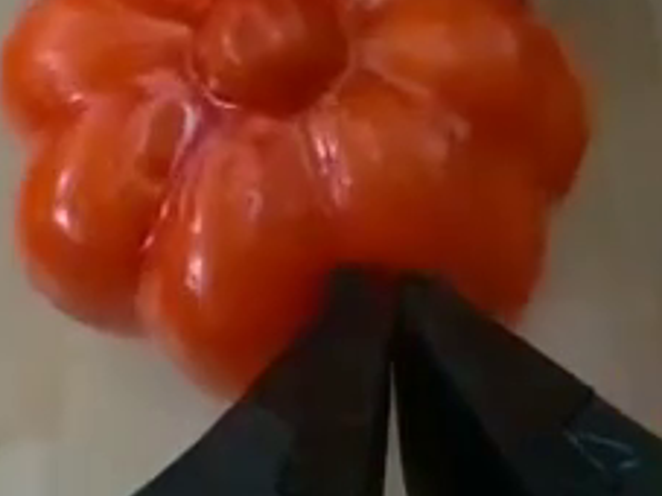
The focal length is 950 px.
[INFO] pixel (403, 258) observed depth: 10.8 cm
[INFO] pixel (403, 243) observed depth: 10.7 cm
[INFO] pixel (196, 42) observed depth: 11.2 cm
[INFO] pixel (237, 156) observed depth: 10.7 cm
[INFO] pixel (88, 456) observed depth: 15.9 cm
[INFO] pixel (263, 7) observed depth: 10.9 cm
